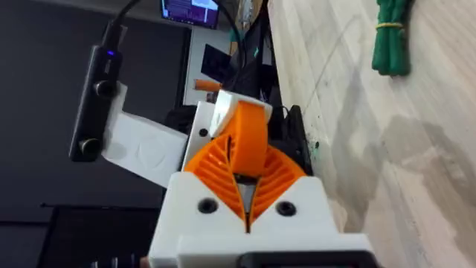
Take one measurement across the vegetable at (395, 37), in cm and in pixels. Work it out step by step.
Actual size ≈ 2.8 cm
Endpoints: (376, 37), (407, 38)
Apparent size = √((407 - 376)² + (38 - 37)²) = 31 px
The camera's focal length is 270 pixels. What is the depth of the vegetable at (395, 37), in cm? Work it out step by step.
Depth = focal length × actual size / apparent size = 270 × 2.8 / 31 = 24.4 cm
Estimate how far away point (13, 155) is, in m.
1.718
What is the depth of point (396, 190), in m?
0.254
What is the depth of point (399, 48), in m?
0.252
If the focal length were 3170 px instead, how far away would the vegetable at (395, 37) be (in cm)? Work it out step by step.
Depth = focal length × actual size / apparent size = 3170 × 2.8 / 31 = 286.3 cm
